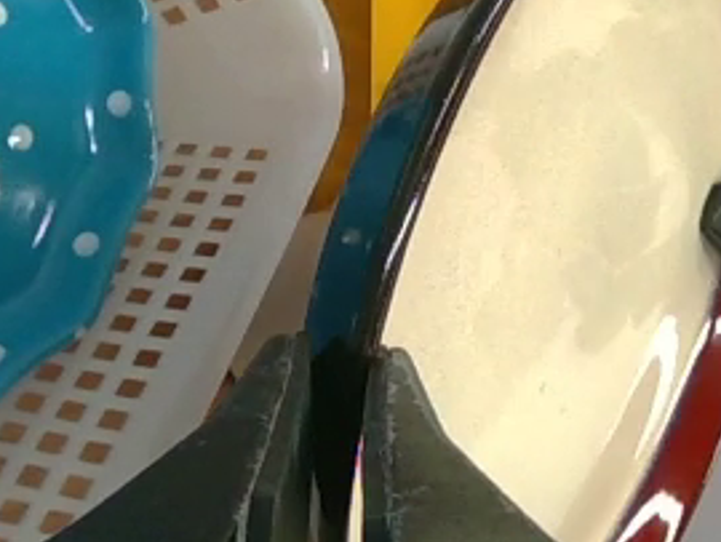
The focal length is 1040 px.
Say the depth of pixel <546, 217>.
8.3 in
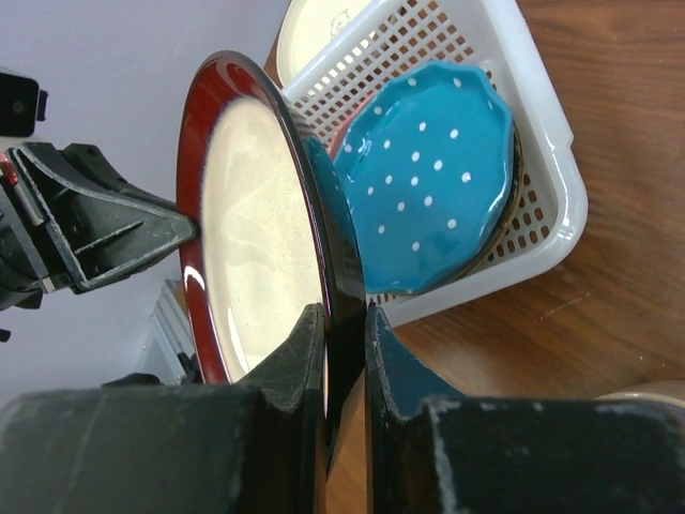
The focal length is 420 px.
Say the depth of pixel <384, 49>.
14.9 in
